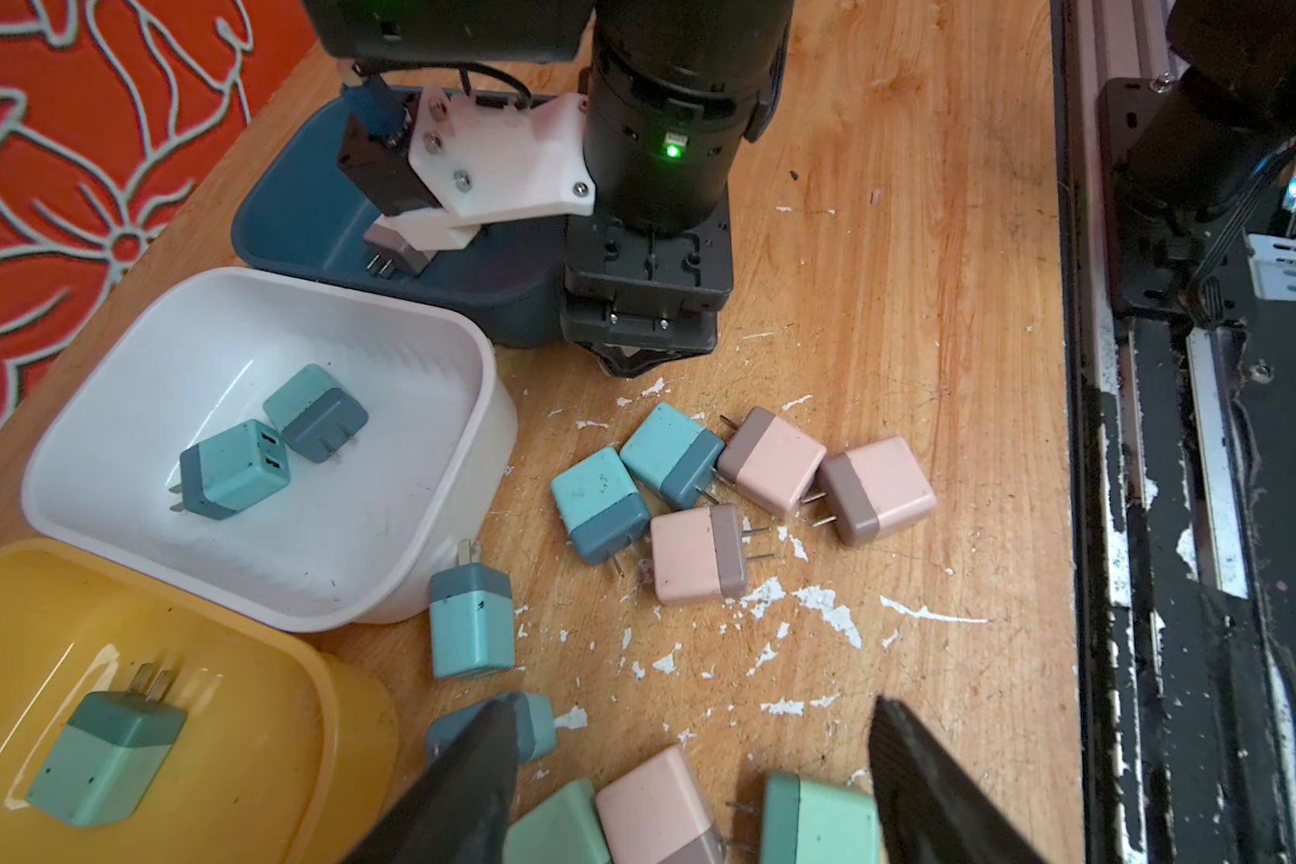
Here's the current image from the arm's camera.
Look at the teal plug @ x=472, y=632: is the yellow tray @ x=260, y=804 to its left or its right in the photo? Left.
Hey, can you tell me if the teal plug is wider than 59 millimeters? Answer yes or no. No.
To be centred horizontally in the shot, must the white tray @ x=332, y=554 move to the right or to the left? Right.
On screen, must the white tray @ x=332, y=554 move down or up to reach the yellow tray @ x=260, y=804? Down.
